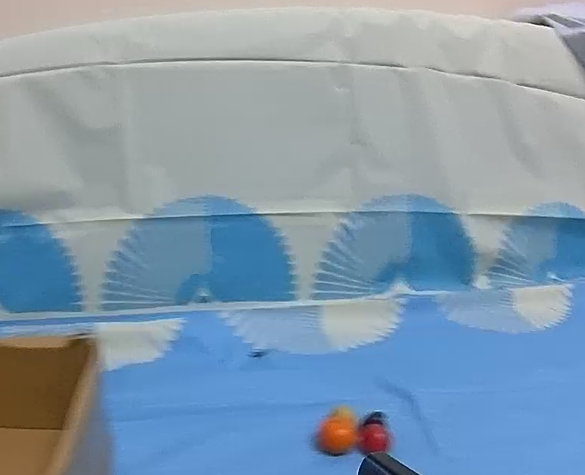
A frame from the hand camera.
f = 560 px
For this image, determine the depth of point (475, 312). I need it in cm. Roughly 79.9 cm.
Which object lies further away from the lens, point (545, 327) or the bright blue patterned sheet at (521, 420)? Point (545, 327).
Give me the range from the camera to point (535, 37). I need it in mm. Roughly 891 mm.
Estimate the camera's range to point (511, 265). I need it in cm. Roughly 89.6 cm.
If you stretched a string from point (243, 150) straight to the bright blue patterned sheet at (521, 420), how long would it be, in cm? Roughly 50.1 cm.
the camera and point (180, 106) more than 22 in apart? Yep.
